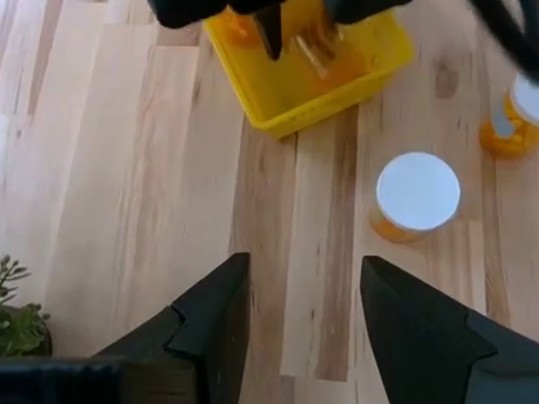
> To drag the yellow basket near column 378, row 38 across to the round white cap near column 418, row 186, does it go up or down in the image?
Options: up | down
down
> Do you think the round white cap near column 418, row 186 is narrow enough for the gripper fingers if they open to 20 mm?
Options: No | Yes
No
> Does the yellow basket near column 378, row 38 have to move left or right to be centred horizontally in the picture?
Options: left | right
left
